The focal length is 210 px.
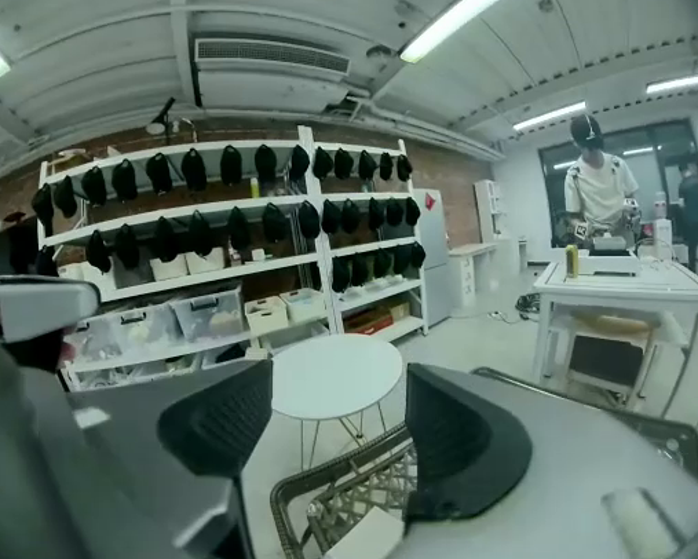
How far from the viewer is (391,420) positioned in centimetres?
111.6

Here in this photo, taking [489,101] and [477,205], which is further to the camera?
[477,205]

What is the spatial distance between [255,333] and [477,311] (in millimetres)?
2408

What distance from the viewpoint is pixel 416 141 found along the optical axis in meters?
2.663

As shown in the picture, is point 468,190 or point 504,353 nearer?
point 504,353

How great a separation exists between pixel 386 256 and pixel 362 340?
955mm

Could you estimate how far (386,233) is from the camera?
2.240 metres

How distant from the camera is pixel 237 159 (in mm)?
1049

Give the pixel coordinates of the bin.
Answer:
[309, 486]

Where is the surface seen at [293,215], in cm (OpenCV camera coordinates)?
(-51.9, -60.2, 185.4)

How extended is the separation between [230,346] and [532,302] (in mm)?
3119

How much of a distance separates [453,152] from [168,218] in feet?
13.553

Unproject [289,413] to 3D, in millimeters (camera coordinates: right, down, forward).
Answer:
(-147, 345, 473)

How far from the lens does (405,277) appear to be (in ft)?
6.693

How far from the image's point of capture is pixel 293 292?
160.4cm

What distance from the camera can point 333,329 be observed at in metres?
1.538

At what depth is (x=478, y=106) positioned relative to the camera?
2.196 m

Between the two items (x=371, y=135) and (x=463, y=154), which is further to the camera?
(x=463, y=154)
